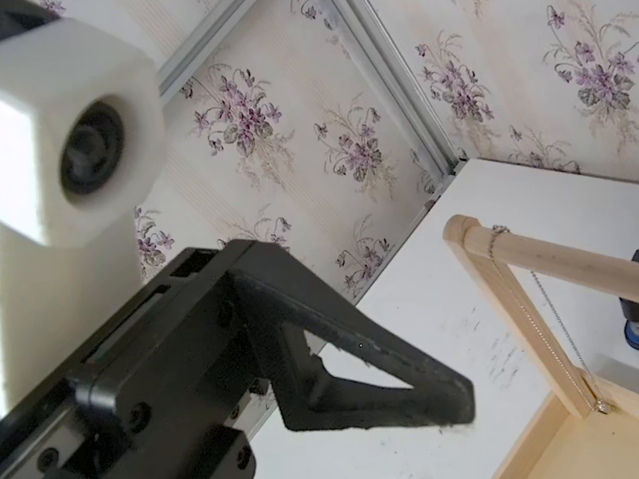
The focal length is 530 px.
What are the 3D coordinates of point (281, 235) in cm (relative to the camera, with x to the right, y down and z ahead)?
(-5.6, -0.1, 83.0)

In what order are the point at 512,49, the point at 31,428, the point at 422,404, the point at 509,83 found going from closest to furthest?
the point at 31,428
the point at 422,404
the point at 512,49
the point at 509,83

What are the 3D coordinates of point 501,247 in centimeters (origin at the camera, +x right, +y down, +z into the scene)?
(11.5, 0.6, 33.2)

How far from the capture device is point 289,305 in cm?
16.2

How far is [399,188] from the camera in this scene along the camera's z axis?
2.980ft

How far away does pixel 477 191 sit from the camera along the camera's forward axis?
0.789 m

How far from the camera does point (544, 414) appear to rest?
1.536 ft

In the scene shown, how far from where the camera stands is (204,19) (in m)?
0.695

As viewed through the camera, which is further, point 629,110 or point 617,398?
point 629,110

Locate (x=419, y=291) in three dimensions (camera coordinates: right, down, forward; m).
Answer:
(0.141, 0.070, 0.733)

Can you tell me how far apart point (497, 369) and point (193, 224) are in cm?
45.0

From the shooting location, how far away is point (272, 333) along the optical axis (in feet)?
0.565

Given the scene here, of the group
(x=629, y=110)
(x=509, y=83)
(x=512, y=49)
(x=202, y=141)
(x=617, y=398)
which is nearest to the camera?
(x=617, y=398)

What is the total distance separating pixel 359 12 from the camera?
2.572ft

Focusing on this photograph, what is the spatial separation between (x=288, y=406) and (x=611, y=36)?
20.39 inches

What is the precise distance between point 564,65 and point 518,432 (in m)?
0.376

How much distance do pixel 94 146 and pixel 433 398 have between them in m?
0.107

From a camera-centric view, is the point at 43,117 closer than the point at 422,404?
Yes

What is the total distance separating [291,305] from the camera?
161mm

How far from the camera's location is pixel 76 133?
0.336 feet

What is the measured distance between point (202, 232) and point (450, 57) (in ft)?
1.347

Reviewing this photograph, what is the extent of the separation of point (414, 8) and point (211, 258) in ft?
2.071

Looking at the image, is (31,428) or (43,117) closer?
(43,117)
